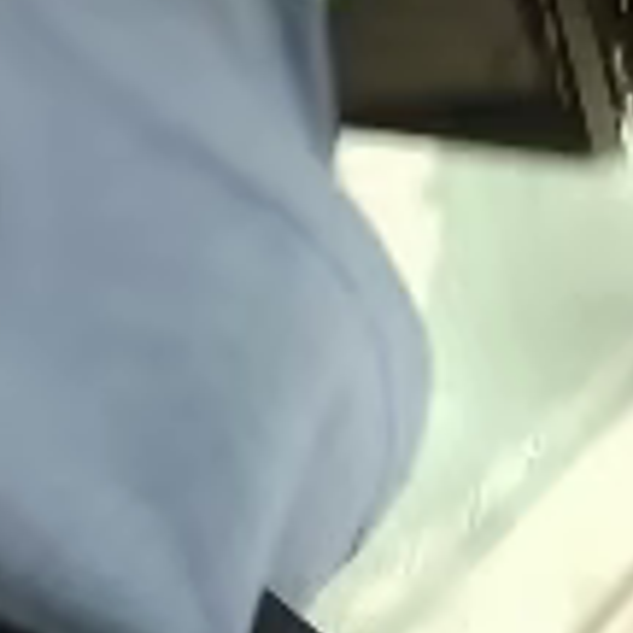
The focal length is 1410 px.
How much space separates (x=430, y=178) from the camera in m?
0.419

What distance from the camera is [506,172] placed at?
44.8cm

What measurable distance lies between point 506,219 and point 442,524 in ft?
0.322

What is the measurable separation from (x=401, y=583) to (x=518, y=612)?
6.2cm

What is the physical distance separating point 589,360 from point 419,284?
9.7 centimetres

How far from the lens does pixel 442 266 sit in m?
0.425

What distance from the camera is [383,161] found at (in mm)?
403

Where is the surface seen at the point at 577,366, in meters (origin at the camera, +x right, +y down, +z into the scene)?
(0.088, 0.017, 0.481)

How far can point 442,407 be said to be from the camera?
1.404 ft

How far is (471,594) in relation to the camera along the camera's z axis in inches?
17.28

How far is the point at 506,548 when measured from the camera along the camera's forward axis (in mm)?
453

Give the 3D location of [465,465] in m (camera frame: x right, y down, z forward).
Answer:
(0.046, 0.046, 0.436)

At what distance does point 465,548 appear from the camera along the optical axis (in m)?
0.436

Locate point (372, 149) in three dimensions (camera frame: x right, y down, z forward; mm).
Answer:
(15, -47, 399)

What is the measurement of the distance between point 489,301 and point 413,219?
0.046 metres

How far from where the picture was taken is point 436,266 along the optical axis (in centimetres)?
42.4
